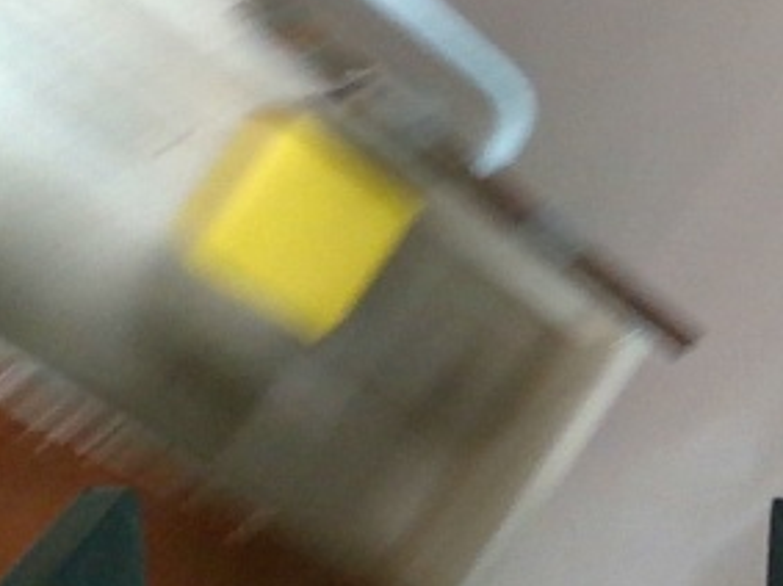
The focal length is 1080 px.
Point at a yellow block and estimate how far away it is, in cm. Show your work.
Position in the image: (297, 230)
Opposite edges: (215, 168), (372, 280)
Size in the image = √((372 - 215)² + (280 - 168)²) = 193 px
Actual size ≈ 6.2 cm
Distance = focal length × actual size / size in the image = 1080 × 6.2 / 193 = 34.7 cm
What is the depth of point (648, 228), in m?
0.57
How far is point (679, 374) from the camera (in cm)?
59.2
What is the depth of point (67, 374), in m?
0.36
